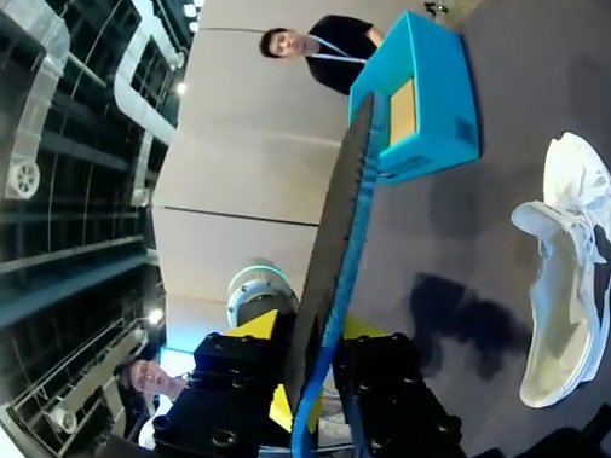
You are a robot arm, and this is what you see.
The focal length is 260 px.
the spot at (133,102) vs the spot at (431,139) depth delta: 397 cm.
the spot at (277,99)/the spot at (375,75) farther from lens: The spot at (277,99).
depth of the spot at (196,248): 166 cm.
